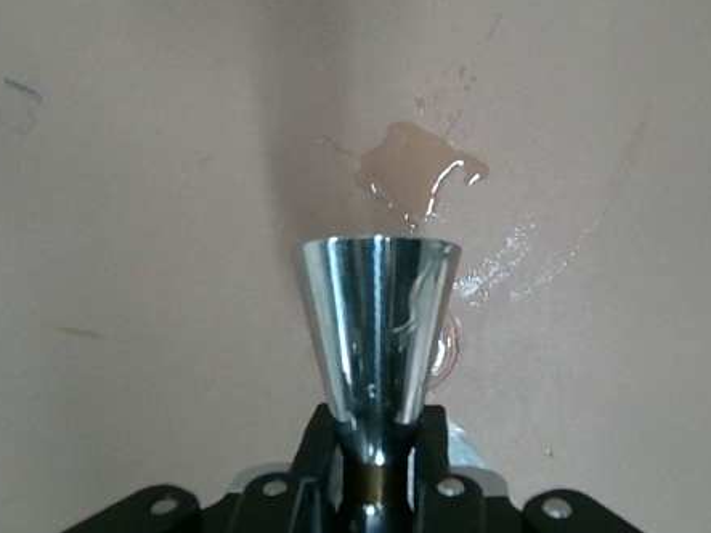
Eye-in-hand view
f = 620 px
Input: Give a pixel on the jigger, and its distance along the optical axis in centimeters. Not visible? Then just say "skip".
Output: <377, 317>, 13.4 centimetres
Input: Tell me the distance from the viewpoint to the spot at pixel <634, 215>. Measure in centimeters. Answer in a sentence.
Output: Along the camera's viewing axis, the spot at pixel <634, 215> is 32.9 centimetres out.
Input: What depth does the camera see the spot at pixel <512, 395> at? Measure in centimeters. Answer in a sentence.
Output: The camera sees the spot at pixel <512, 395> at a depth of 37.4 centimetres.
